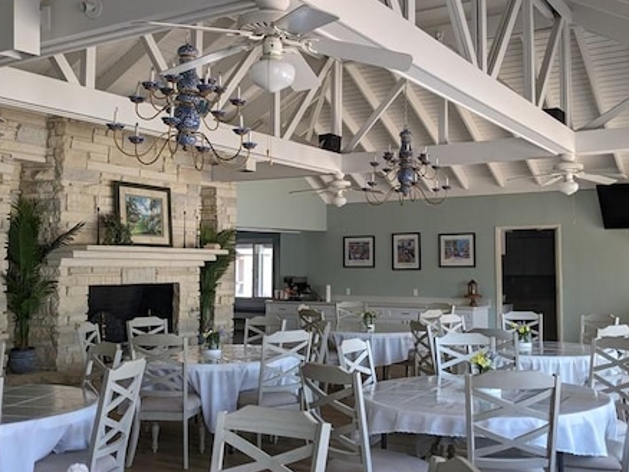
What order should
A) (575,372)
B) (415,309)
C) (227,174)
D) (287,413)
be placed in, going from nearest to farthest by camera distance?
(287,413), (575,372), (227,174), (415,309)

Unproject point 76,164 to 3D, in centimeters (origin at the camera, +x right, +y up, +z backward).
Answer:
(-258, 79, -793)

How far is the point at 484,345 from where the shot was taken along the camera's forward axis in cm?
548

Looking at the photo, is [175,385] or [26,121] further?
[26,121]

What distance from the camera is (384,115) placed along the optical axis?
1078 cm

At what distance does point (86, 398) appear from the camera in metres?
4.31

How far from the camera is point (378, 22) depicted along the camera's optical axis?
3746 millimetres

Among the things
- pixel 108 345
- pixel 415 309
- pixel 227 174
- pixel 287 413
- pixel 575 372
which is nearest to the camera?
pixel 287 413

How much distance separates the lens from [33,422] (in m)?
3.65

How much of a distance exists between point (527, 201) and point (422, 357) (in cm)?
524

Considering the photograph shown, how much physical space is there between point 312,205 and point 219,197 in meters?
2.86

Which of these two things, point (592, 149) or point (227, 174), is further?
point (227, 174)

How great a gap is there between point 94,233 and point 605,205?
7.20m

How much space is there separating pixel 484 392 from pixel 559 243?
7806 millimetres

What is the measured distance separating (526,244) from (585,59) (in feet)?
17.3

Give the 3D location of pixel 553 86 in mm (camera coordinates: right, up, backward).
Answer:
(3136, 1959, -9159)

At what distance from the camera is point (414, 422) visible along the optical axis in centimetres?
383

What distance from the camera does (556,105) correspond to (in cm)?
958

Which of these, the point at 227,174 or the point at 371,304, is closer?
the point at 227,174

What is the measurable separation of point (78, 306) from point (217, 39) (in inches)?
130

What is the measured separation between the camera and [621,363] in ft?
15.4

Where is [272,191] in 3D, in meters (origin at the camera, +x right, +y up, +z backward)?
(-0.69, 0.73, -11.76)

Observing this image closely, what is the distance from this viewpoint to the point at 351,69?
393 inches
